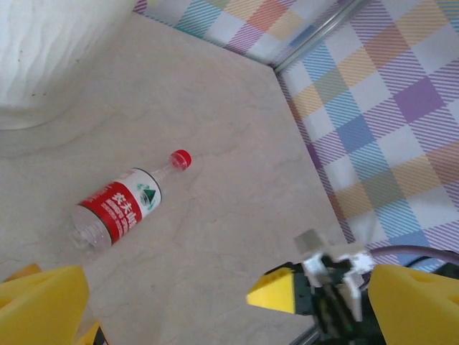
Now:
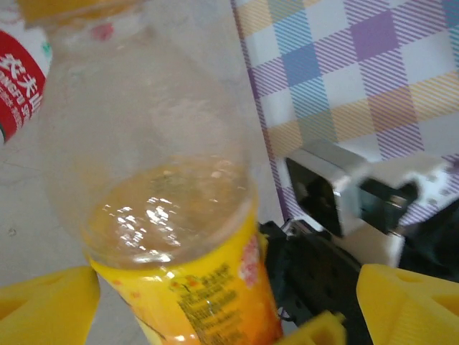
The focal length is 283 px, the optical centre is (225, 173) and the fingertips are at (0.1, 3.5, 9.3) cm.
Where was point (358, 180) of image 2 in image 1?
[319, 256]
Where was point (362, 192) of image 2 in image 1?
[321, 262]
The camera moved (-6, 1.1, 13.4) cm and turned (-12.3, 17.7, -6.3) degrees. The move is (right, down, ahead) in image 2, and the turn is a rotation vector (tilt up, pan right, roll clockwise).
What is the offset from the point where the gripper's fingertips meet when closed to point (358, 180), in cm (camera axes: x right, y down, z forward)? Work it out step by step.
Same point in image 1: (319, 256)
Lens distortion: small
Corrected for the turn = (319, 256) rotated by (12.3, -17.7, 6.3) degrees = (221, 195)
Disparity in x = 221 - 358 = -137 px
Pixels from centre = 221 - 225 = -4 px
Depth = (focal length * move right - pixels from centre * move ahead) / disparity = (283 * (-6) - (-4) * 13.4) / (-137) = (-1698 - (-53.6)) / (-137) = -1644.4 / (-137) = 12.0 cm
Right of the camera = (x - centre x) * depth / focal length = (358 - 225) * 12.0 / 283 = 5.6 cm
Down from the camera = (y - centre y) * depth / focal length = (180 - 173) * 12.0 / 283 = 0.3 cm
Offset = (right, down, depth) - fingertips = (5.6, 0.3, 12.0) - (0.1, 3.5, 9.3) = (5.5, -3.2, 2.7) cm
Between the fingers? no
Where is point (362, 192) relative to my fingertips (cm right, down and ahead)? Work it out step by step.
Same point in image 1: (321, 262)
Lens distortion: small
Corrected for the turn = (321, 262) rotated by (12.3, -17.7, 6.3) degrees = (222, 200)
Disparity in x = 222 - 362 = -140 px
Pixels from centre = 222 - 225 = -3 px
Depth = (focal length * move right - pixels from centre * move ahead) / disparity = (283 * (-6) - (-3) * 13.4) / (-140) = (-1698 - (-40.2)) / (-140) = -1657.8 / (-140) = 11.8 cm
Right of the camera = (x - centre x) * depth / focal length = (362 - 225) * 11.8 / 283 = 5.7 cm
Down from the camera = (y - centre y) * depth / focal length = (192 - 173) * 11.8 / 283 = 0.8 cm
Offset = (right, down, depth) - fingertips = (5.7, 0.8, 11.8) - (0.1, 3.5, 9.3) = (5.6, -2.7, 2.5) cm
Between the fingers? no
